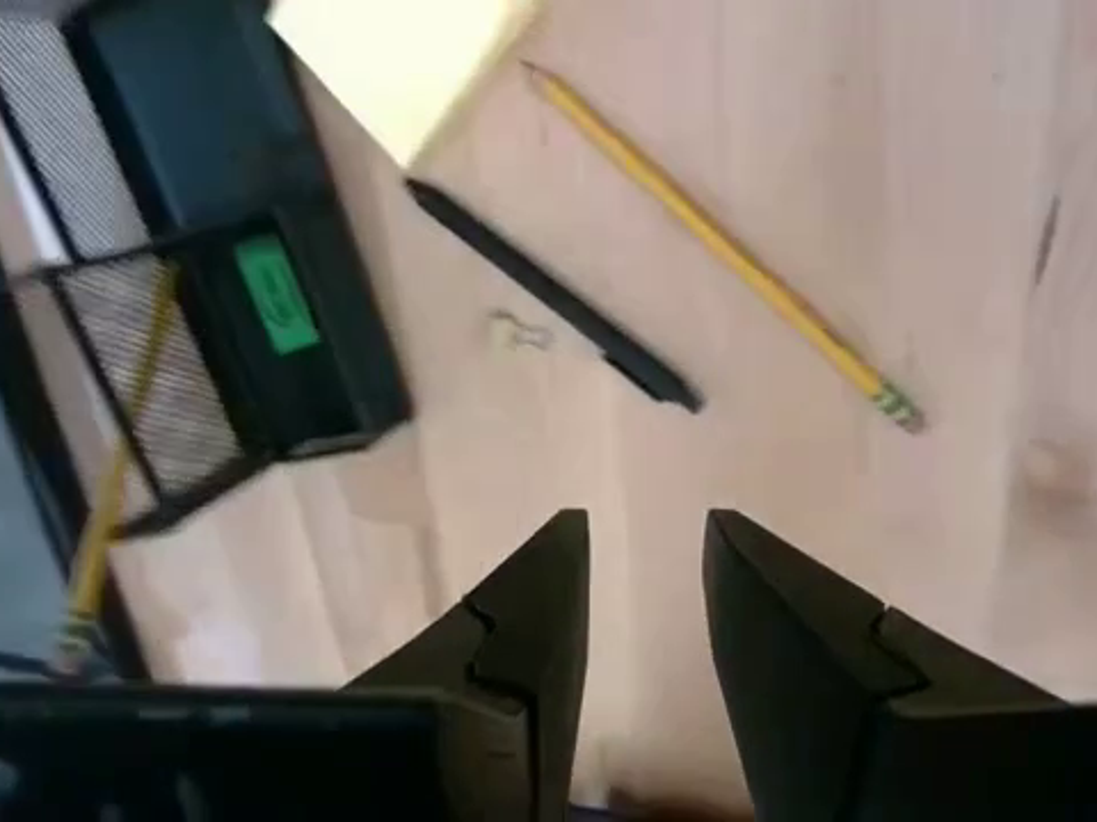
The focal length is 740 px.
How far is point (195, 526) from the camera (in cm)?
41.0
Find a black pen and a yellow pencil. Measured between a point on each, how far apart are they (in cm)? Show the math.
Black pen: at (627, 355), depth ≈ 28.5 cm
Yellow pencil: at (615, 147), depth ≈ 26.0 cm
Difference across the image ≈ 7.1 cm
Depth difference = 28.5 - 26.0 = 2.5 cm
Straight-line distance = √(difference across the image² + depth difference²) = √(7.1² + 2.5²) = 7.5 cm
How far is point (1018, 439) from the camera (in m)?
0.255
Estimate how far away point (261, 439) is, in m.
0.346
